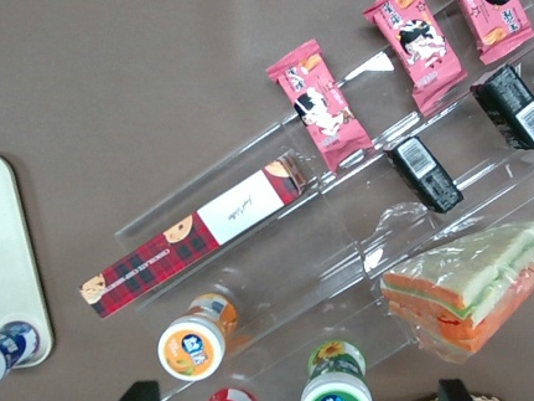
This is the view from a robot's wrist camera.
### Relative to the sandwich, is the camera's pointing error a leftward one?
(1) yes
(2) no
1

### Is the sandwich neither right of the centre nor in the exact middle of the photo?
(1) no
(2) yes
1

